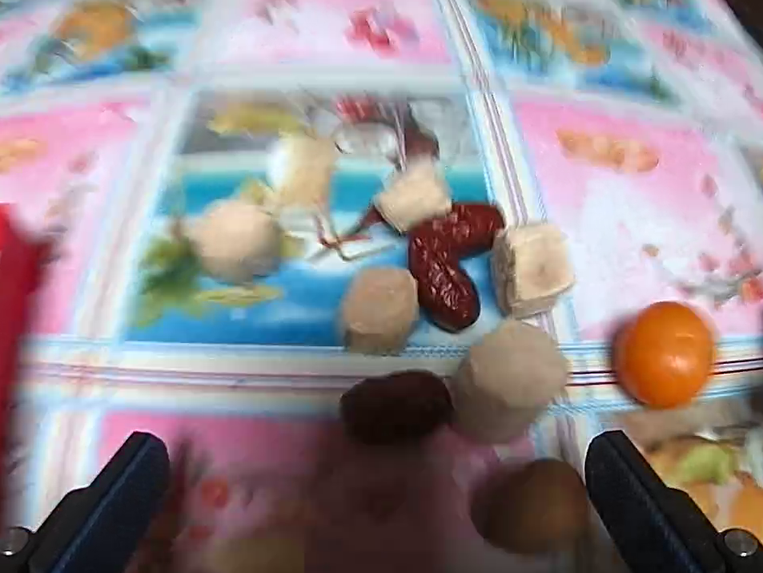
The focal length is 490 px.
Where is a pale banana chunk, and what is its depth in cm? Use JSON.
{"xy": [419, 194], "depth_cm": 14.4}
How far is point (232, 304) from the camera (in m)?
0.145
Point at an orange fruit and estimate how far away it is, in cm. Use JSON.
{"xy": [663, 357], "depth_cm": 12.1}
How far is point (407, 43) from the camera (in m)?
0.232
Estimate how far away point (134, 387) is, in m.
0.128
